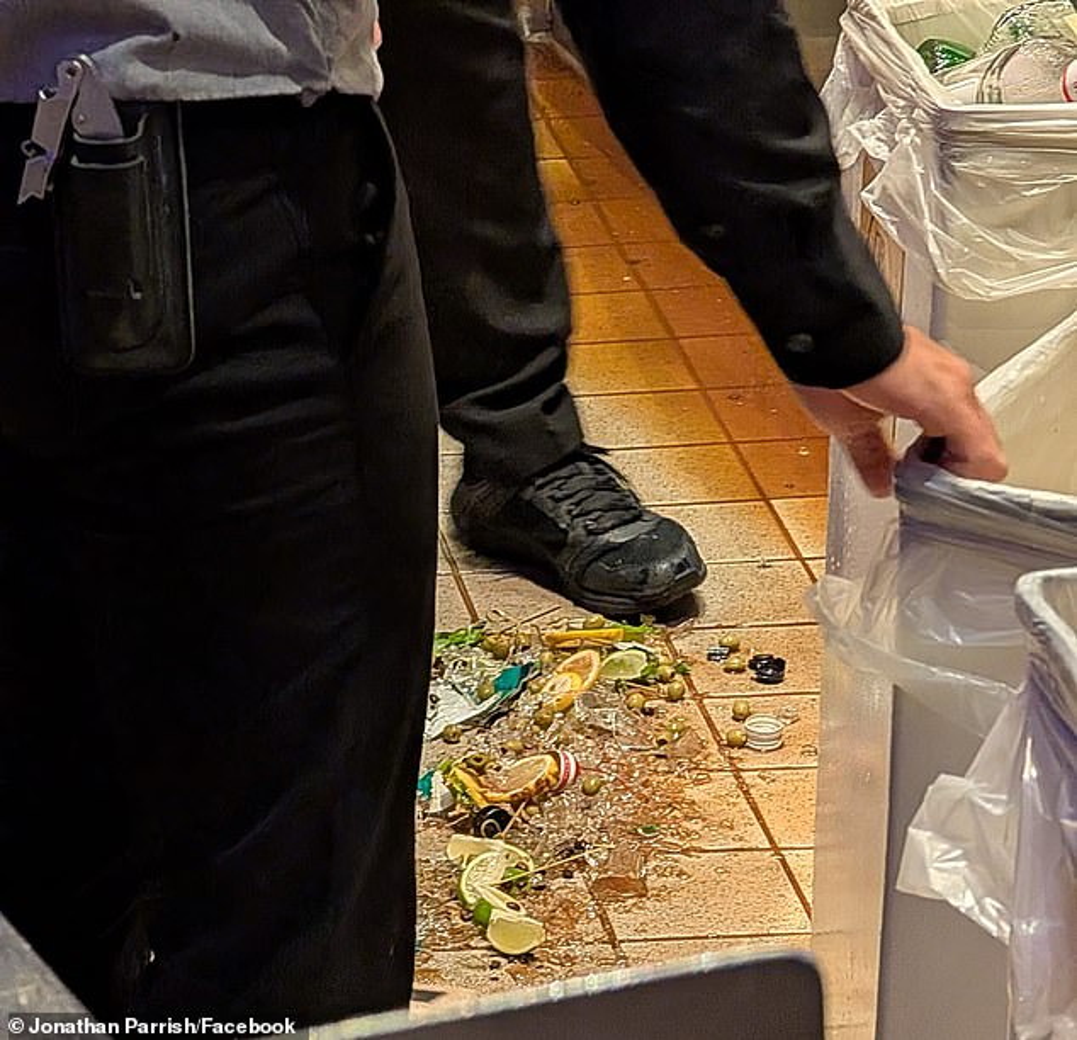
Query: How far is the citrus slice at (484, 845) from where the picture was taken? Answer in a sentence.
Result: From where the picture was taken, the citrus slice at (484, 845) is about 8.6 feet away.
Query: how long the black leather pouch in real life
Answer in a sentence.
Result: From one end to the other, the black leather pouch is roughly 0.5 feet.
Query: 0.1 feet wide hole, the black leather pouch pass or not
(yes/no)
Result: No.
Query: I need to know which of the black leather pouch and the black shoe is farther from the camera. Answer in a sentence.
Result: Between the black leather pouch and the black shoe, the greater distance from the camera belongs to the black shoe.
Query: Now find how far the citrus slice at (484, 845) is from the black shoe at (581, 534). Answer in a sentence.
Result: The actual distance between the black shoe at (581, 534) and the citrus slice at (484, 845) is close to 1.6 feet.
